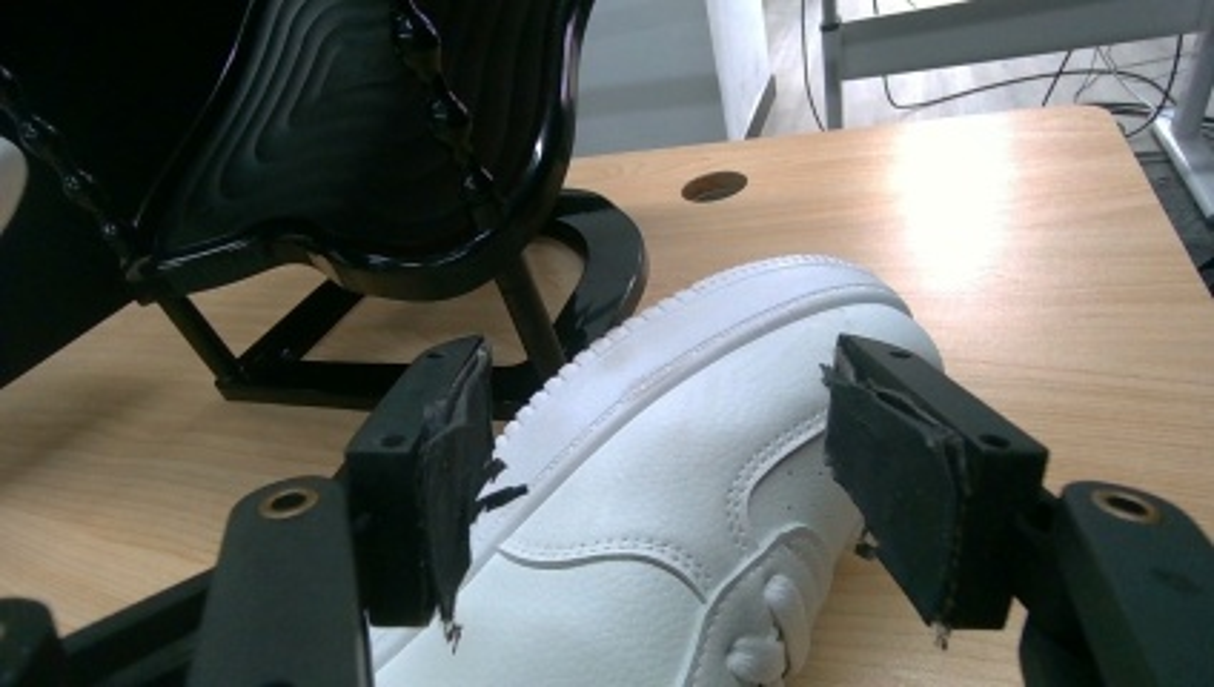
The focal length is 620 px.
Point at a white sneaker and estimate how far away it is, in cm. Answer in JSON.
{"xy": [651, 573], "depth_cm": 12.7}
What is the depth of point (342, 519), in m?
0.07
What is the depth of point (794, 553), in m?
0.14
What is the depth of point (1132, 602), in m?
0.05
